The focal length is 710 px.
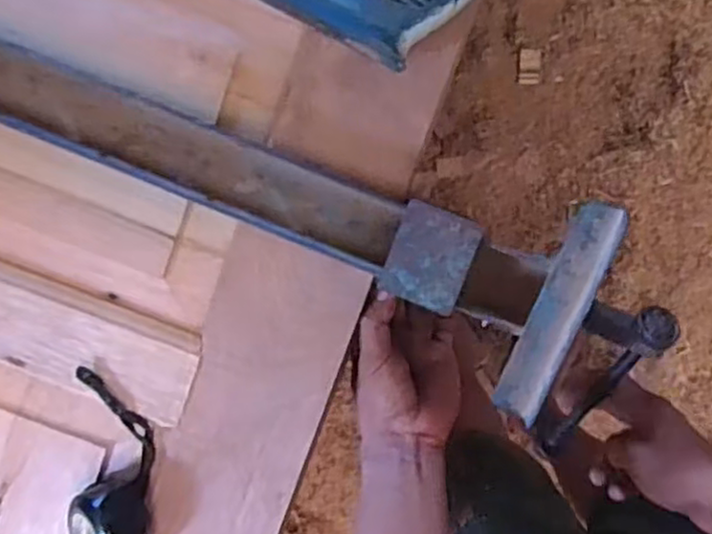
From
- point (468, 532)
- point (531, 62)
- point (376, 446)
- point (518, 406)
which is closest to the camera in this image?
point (518, 406)

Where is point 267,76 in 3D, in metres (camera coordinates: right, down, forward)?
(-0.059, -0.132, 0.506)

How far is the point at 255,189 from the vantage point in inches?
19.80

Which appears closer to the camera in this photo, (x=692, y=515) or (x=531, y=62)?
(x=692, y=515)

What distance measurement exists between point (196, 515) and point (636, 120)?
3.391 feet

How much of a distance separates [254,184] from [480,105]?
0.87 meters

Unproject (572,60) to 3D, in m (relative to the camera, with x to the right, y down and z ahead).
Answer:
(0.396, -0.377, 1.255)

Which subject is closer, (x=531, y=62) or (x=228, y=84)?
(x=228, y=84)

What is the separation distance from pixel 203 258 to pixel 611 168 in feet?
3.13

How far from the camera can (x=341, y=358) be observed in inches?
20.05

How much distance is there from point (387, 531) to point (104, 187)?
304 millimetres

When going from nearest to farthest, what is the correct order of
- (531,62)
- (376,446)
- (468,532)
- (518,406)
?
(518,406) < (376,446) < (468,532) < (531,62)

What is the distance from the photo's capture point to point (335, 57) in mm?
493

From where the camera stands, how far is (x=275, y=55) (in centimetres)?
50.3

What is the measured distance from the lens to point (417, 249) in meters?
0.45

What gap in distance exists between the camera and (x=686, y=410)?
4.123ft

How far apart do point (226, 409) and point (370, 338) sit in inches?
4.62

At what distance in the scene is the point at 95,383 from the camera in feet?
1.79

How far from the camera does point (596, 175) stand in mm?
1276

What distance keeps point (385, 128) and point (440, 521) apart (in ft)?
0.87

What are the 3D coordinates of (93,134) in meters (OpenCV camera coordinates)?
(-0.176, -0.091, 0.518)

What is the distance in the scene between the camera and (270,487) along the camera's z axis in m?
0.54

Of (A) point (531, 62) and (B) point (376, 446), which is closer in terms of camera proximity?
(B) point (376, 446)
